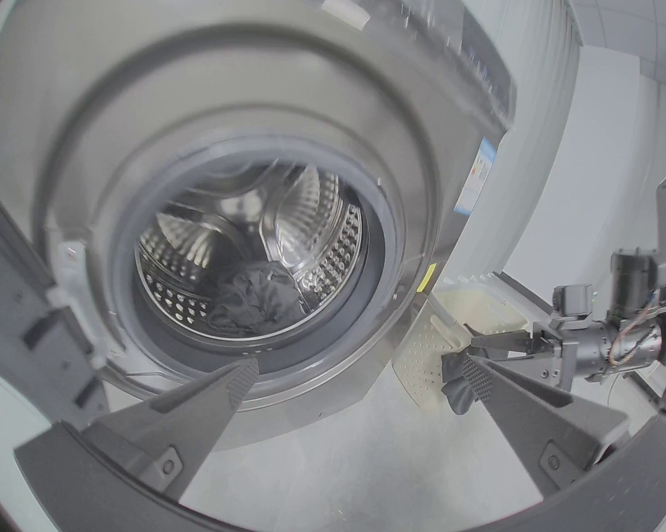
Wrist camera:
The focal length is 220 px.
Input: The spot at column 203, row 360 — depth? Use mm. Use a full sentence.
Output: The spot at column 203, row 360 lies at roughly 261 millimetres from the camera.
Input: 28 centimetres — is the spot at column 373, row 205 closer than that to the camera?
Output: yes
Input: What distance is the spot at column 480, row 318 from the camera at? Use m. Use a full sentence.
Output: In camera coordinates, the spot at column 480, row 318 has a depth of 0.714 metres.
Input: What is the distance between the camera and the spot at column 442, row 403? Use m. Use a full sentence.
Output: From the viewpoint of this photo, the spot at column 442, row 403 is 0.577 metres away.
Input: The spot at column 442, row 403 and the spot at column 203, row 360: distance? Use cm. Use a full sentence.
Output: distance from the spot at column 442, row 403 to the spot at column 203, row 360 is roughly 68.4 centimetres
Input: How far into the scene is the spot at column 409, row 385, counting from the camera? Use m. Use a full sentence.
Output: In camera coordinates, the spot at column 409, row 385 has a depth of 0.646 metres.
